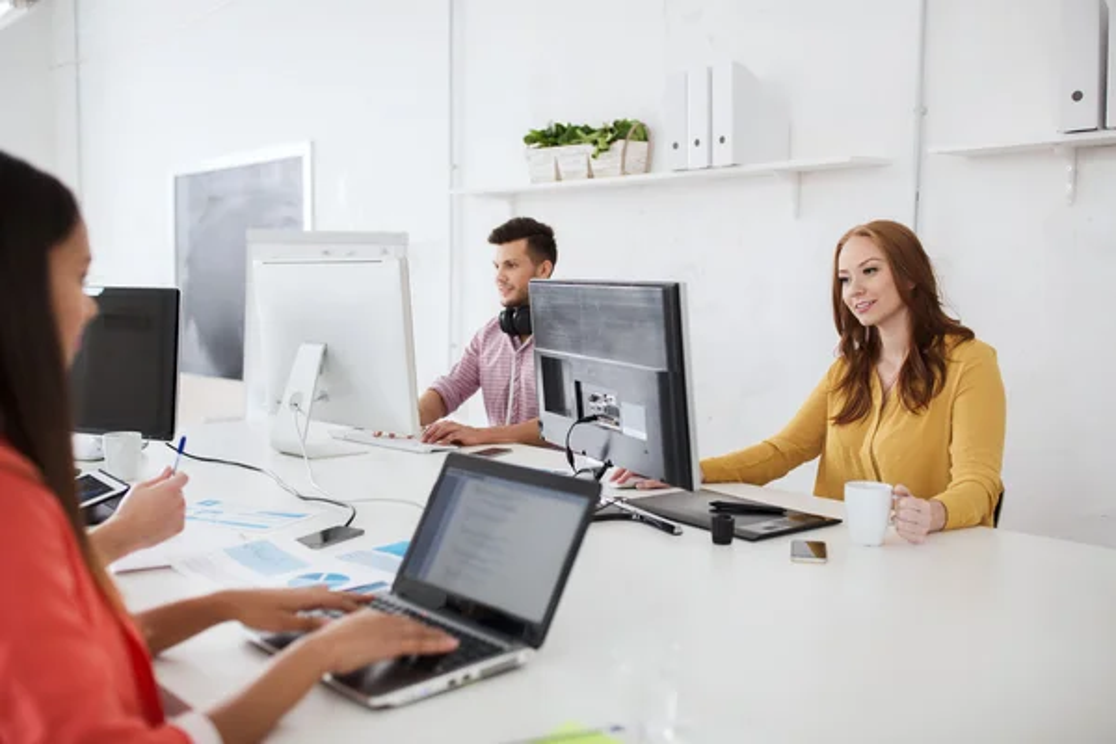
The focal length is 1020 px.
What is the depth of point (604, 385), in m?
1.775
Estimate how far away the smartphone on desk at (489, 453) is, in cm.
257.4
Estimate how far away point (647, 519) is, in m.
1.782
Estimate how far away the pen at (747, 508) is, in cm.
185.9
